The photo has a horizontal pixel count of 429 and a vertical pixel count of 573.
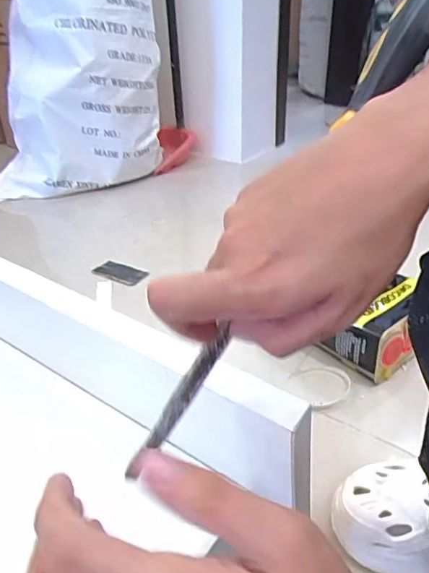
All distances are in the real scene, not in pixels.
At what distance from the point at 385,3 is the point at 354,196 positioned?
7.324 ft

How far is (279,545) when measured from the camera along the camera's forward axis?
16.9 cm

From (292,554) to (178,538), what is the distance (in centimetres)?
23.7

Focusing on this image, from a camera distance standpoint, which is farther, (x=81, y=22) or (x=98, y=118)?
(x=98, y=118)

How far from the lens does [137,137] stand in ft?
4.214

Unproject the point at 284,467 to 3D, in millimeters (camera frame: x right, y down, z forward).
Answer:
(43, 110, 296)

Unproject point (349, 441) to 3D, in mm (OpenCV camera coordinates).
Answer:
(163, 186, 578)

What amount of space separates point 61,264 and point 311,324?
1232 mm

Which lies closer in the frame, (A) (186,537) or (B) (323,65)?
(A) (186,537)

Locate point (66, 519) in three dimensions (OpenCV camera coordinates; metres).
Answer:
(-0.052, 0.081, 0.176)

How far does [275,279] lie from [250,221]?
0.030 meters

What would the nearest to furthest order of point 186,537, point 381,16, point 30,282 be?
point 186,537 → point 30,282 → point 381,16

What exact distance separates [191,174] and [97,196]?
0.294 metres

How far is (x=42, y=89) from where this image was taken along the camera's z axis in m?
1.144

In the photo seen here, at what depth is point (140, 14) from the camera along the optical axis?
114.0cm

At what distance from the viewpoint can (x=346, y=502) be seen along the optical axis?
462mm

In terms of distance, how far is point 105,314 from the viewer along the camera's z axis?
381 millimetres

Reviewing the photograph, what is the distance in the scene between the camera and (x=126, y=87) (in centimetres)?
117.6

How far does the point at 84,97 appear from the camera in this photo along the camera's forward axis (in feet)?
3.796

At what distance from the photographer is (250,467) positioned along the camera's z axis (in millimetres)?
328

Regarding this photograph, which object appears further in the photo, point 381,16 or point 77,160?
point 381,16

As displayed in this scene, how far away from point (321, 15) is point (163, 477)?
261.6cm

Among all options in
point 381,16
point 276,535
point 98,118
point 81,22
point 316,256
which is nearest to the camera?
point 276,535
